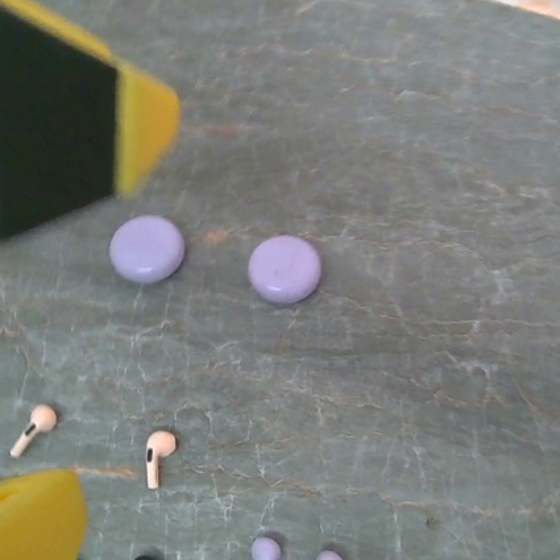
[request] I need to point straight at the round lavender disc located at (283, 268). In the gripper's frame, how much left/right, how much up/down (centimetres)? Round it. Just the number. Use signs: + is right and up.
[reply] -4, -6
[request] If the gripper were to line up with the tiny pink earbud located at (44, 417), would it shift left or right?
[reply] left
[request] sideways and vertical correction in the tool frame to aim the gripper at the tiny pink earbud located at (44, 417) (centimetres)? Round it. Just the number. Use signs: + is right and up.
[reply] -18, -13
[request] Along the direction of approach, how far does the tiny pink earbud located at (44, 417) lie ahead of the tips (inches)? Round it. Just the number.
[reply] 7
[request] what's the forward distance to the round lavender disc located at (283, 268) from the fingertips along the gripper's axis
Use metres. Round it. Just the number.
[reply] 0.25
